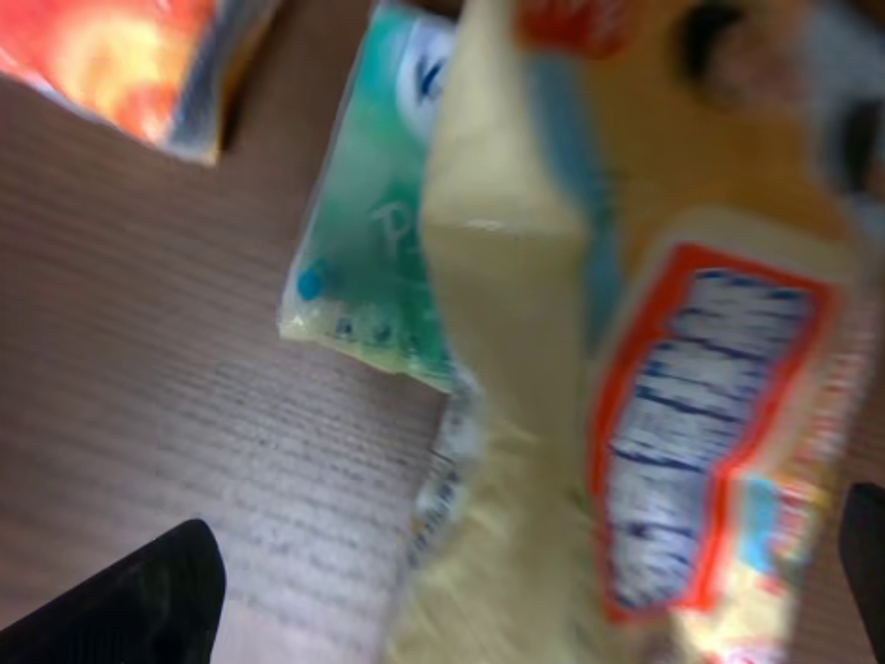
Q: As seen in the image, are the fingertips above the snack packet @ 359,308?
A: no
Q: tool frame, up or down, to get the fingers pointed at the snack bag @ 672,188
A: up
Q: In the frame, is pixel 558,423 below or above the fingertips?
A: above
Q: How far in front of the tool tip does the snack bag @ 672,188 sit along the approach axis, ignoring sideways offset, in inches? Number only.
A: 2
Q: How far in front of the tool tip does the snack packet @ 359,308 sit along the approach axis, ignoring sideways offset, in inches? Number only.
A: 2
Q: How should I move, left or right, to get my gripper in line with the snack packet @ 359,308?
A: left
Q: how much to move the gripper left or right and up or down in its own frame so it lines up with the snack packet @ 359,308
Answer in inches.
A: left: 1 / up: 1
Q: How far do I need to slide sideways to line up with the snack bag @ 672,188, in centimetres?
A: right: 3
